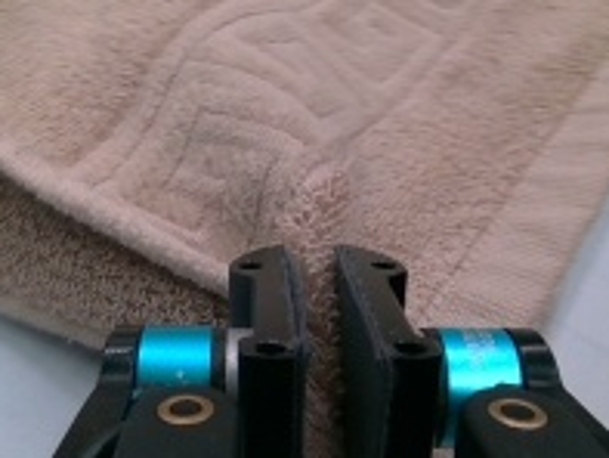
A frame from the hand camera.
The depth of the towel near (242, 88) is 6.4 inches.
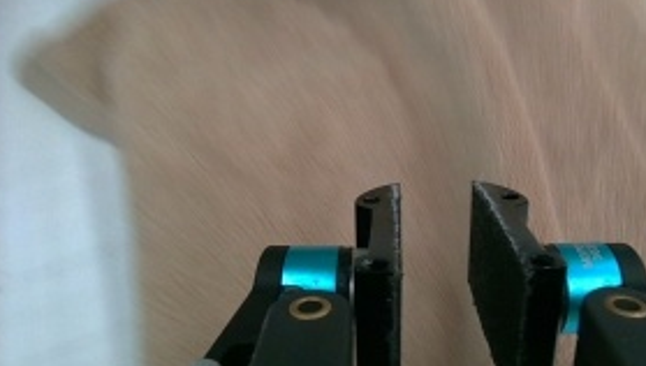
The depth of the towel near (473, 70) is 10.1 inches.
